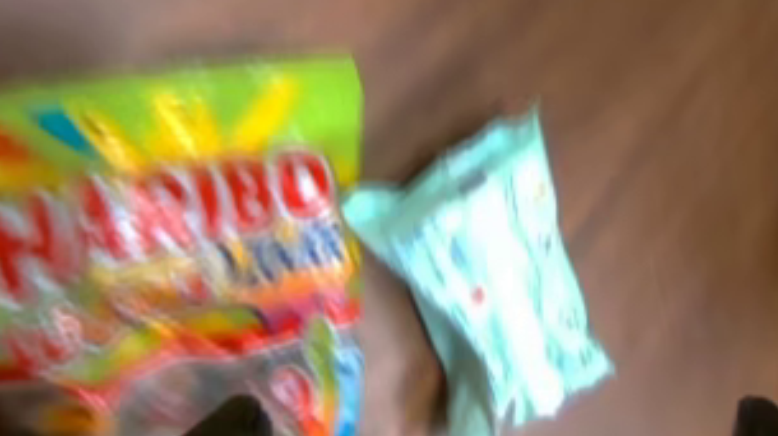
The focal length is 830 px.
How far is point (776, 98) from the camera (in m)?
0.39
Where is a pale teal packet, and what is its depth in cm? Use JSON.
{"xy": [493, 286], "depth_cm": 27.6}
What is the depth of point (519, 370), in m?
0.29
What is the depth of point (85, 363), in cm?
21.5
